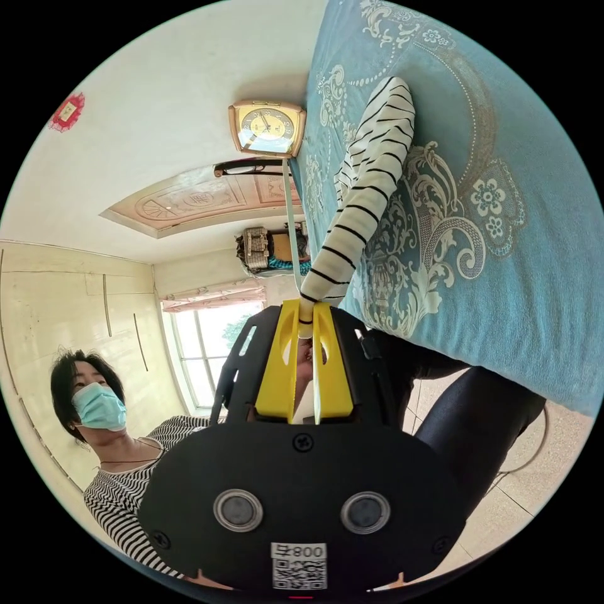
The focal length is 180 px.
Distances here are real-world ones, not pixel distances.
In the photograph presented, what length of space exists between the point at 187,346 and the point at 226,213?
2850mm

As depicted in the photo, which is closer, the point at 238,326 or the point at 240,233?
the point at 240,233

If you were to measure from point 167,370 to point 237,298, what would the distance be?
2.167m

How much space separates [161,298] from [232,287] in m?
1.516

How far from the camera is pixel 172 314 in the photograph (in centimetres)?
301.9

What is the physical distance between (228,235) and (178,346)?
102.15 inches

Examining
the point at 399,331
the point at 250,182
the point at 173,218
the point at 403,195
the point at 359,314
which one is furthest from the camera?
the point at 173,218

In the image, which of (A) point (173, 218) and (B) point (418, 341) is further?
(A) point (173, 218)

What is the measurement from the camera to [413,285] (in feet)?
0.687

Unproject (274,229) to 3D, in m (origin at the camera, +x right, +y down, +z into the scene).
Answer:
(-0.417, -1.050, 2.251)

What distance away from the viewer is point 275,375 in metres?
0.071

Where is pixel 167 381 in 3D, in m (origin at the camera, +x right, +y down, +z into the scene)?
(-2.746, 1.500, 2.686)

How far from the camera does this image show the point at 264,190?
56.18 inches

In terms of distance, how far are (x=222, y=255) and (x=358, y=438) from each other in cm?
322.9

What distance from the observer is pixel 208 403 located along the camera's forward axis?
3.407 metres

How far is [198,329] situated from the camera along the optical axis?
10.259 feet

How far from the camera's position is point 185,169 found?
2.589 feet

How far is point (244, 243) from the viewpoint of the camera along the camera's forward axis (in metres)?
2.100

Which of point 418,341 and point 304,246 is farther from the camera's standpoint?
point 304,246

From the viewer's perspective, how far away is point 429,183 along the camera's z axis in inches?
5.59

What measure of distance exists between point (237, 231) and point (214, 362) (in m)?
2.638

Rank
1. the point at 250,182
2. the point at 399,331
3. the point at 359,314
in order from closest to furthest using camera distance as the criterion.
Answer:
the point at 399,331
the point at 359,314
the point at 250,182

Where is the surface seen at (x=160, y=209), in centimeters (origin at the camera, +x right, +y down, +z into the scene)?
(-141.0, -95.0, 122.1)
